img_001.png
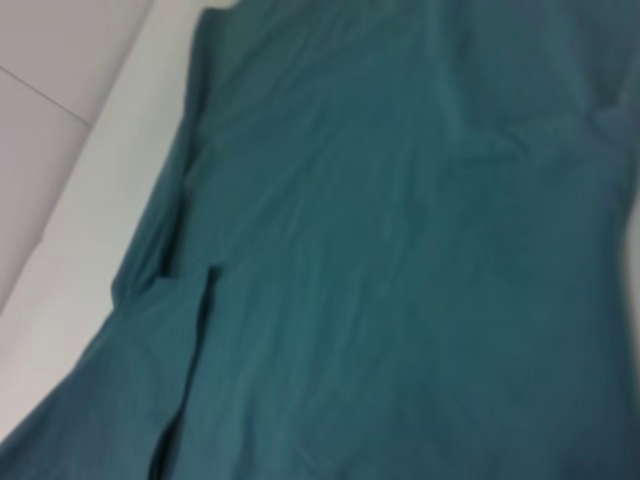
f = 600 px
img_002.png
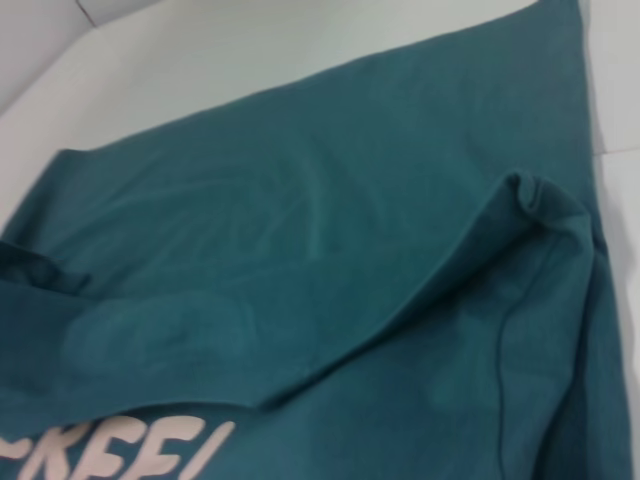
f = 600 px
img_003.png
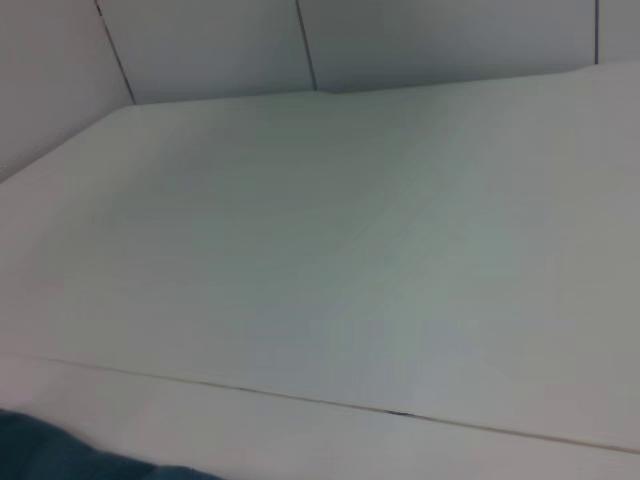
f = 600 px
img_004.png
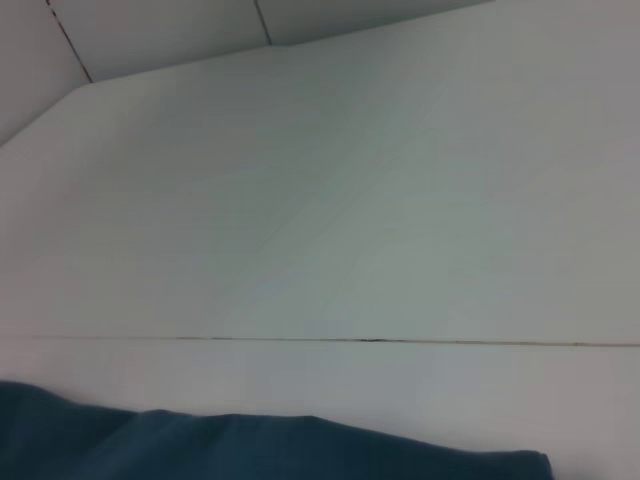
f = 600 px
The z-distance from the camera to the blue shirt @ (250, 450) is thirteen inches.
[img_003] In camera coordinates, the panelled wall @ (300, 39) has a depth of thirty-five inches.
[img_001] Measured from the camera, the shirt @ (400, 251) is thirteen inches away.
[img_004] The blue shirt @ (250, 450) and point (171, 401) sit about three inches from each other.
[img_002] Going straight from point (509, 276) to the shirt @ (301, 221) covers six inches.
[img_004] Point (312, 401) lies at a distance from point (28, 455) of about seven inches.
